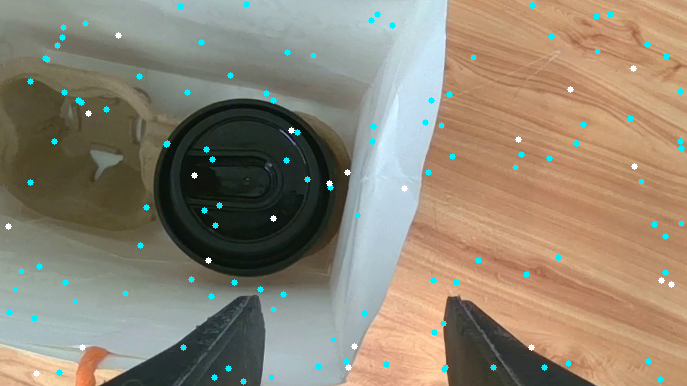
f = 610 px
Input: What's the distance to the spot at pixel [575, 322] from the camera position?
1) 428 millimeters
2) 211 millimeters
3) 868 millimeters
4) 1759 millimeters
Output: 1) 428 millimeters
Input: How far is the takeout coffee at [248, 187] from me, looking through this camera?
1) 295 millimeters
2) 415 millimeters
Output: 1) 295 millimeters
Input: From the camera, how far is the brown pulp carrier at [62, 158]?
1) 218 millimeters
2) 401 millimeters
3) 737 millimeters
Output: 2) 401 millimeters
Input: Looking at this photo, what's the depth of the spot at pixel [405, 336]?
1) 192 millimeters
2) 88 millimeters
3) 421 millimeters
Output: 3) 421 millimeters
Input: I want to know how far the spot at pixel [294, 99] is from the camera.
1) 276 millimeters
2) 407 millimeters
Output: 2) 407 millimeters
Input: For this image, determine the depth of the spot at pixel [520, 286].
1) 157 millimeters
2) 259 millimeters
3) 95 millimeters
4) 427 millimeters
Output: 4) 427 millimeters
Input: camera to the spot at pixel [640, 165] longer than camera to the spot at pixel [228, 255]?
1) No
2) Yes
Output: 2) Yes
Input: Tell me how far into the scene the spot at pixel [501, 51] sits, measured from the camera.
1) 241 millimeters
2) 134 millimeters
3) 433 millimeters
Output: 3) 433 millimeters
